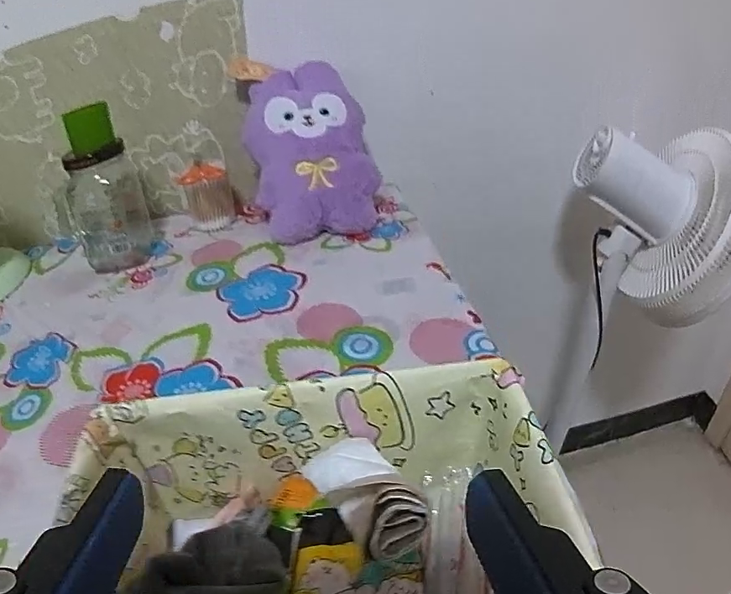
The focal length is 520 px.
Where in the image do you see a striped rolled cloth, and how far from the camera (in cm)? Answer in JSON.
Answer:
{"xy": [396, 518], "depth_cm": 14.4}

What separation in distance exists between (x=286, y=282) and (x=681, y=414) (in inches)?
48.27

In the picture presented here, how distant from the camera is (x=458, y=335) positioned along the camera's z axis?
0.41 meters

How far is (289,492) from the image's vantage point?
226 millimetres

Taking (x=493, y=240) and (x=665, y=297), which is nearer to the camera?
(x=665, y=297)

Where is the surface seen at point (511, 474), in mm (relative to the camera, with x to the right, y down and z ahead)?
(63, 73, 202)

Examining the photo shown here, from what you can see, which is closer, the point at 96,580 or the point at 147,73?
the point at 96,580

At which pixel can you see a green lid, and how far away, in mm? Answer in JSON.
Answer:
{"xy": [88, 129], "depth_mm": 457}

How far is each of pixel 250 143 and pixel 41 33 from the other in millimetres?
315

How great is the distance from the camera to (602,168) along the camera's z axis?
56.7cm

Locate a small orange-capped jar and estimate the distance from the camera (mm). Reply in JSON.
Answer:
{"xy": [207, 195], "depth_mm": 572}

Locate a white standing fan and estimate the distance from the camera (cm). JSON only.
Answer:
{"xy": [676, 225], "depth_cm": 57.9}

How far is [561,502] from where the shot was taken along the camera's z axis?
16.5 centimetres

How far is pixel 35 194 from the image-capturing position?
1.948ft

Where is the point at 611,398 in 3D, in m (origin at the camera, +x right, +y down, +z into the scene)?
(0.577, 0.222, 1.091)

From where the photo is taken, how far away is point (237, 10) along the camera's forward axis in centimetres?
54.2

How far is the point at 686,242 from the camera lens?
55.9 centimetres

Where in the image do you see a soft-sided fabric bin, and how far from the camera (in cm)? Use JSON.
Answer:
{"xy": [392, 430], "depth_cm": 23.3}

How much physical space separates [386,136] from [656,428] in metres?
1.09

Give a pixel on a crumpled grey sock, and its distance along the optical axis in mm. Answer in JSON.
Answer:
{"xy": [216, 565], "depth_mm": 140}

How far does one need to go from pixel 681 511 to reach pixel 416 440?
3.723 ft

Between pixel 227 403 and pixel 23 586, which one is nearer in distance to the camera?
pixel 23 586

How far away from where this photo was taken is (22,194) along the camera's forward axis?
1.928 ft
